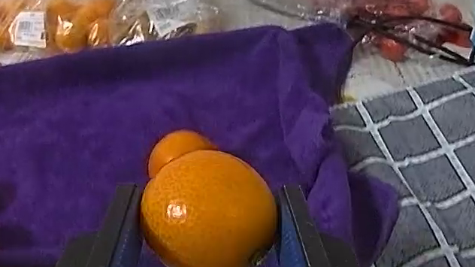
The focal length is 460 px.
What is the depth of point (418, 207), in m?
0.232
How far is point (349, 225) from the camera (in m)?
0.207
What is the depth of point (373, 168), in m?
0.265
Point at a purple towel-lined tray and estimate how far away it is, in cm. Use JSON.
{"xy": [55, 132], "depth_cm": 34.9}
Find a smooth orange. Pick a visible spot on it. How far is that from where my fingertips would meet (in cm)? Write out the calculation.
Where the fingertips would meet: at (212, 207), depth: about 12.9 cm
Smooth orange: at (210, 220), depth: about 10.1 cm
Ahead = object depth - fingertip depth = 10.1 - 12.9 = -2.8 cm
Right of the fingertips: about -0.1 cm
Down from the fingertips: about -0.5 cm
Straight-line distance = sqrt(ahead^2 + right^2 + down^2) = sqrt((-2.8)^2 + (-0.1)^2 + (-0.5)^2) = 2.8 cm
